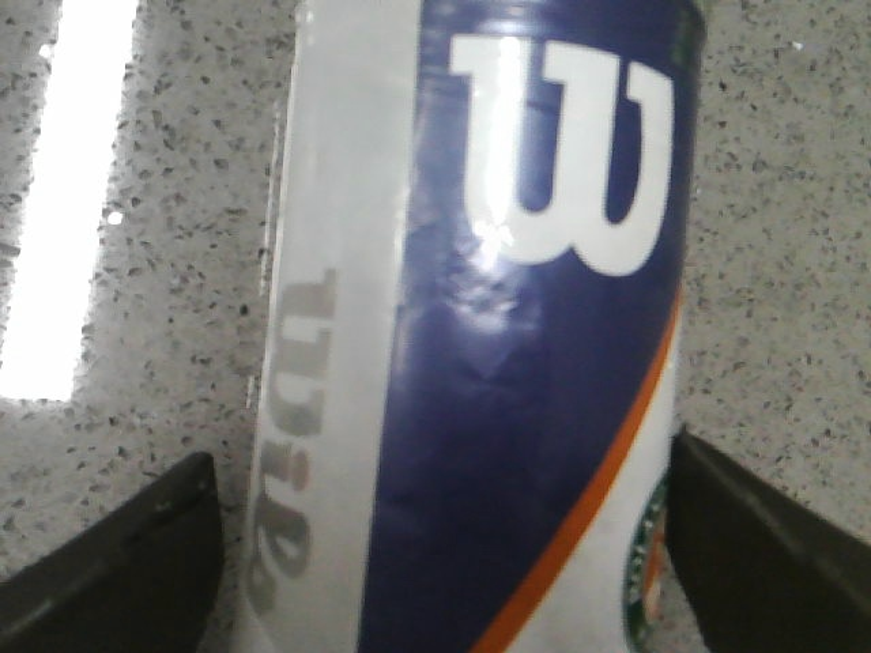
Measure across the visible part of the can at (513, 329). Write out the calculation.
Physical span ≈ 5.4 cm
Opposite edges: (271, 310), (675, 343)
Span in pixels = √((675 − 271)² + (343 − 310)²) = 405 px
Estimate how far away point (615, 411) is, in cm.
8.3
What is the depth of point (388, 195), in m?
0.08
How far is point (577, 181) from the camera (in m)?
0.08
